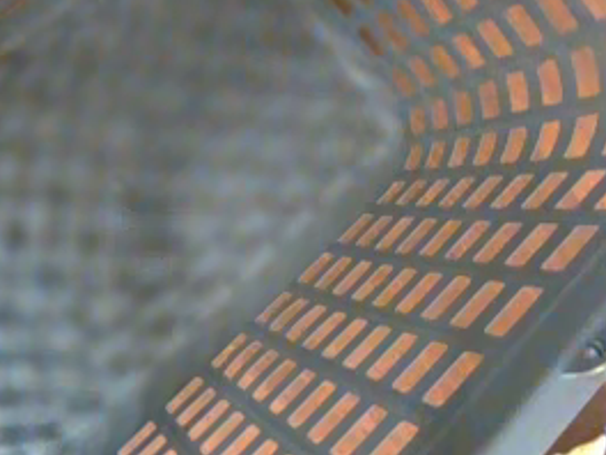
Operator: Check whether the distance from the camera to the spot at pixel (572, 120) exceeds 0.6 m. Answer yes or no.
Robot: no
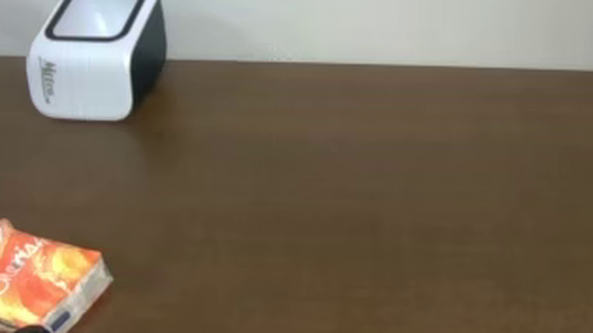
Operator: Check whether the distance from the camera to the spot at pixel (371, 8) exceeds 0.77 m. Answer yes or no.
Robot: no
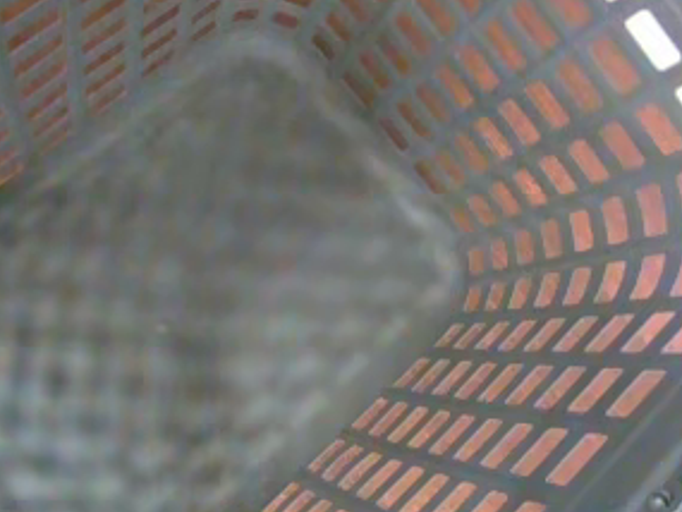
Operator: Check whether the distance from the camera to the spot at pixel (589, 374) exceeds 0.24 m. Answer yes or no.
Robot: yes
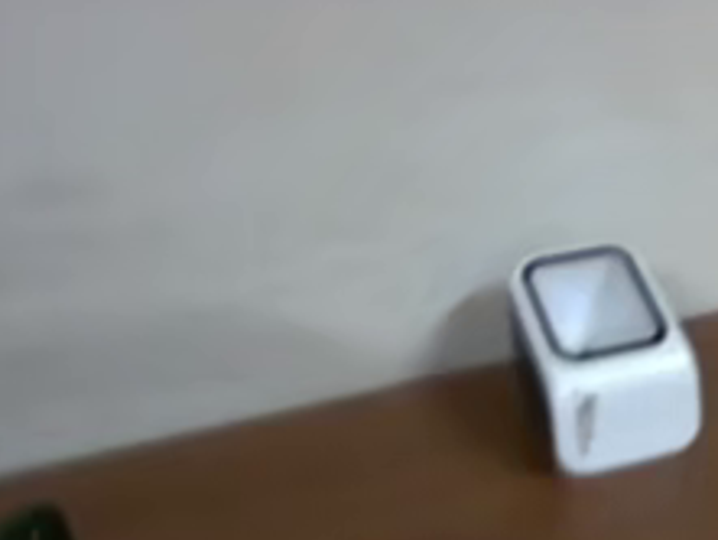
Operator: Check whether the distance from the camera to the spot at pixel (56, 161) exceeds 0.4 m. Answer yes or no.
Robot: yes
